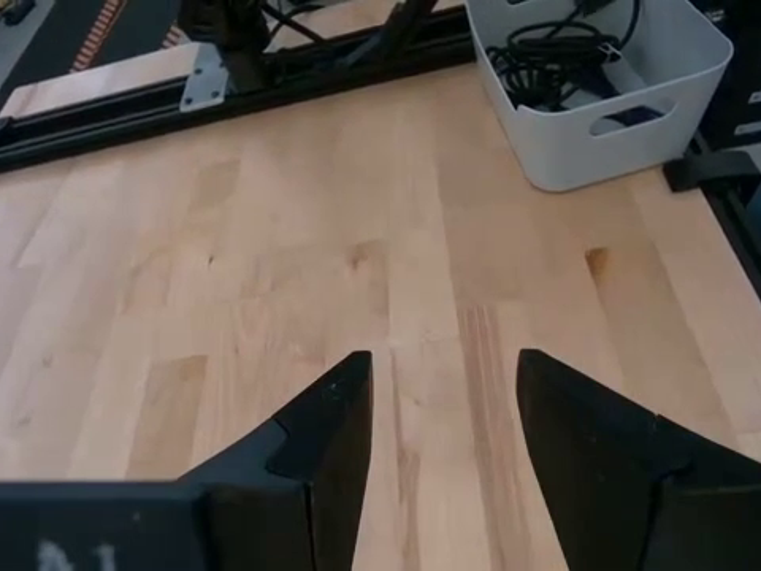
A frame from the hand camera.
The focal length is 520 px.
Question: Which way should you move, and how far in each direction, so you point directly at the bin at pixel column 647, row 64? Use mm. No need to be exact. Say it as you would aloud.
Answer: Right by one hundred ninety-two millimetres / up by eighty-seven millimetres

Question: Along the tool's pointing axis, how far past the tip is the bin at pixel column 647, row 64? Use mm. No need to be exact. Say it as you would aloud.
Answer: Three hundred fifty-six millimetres

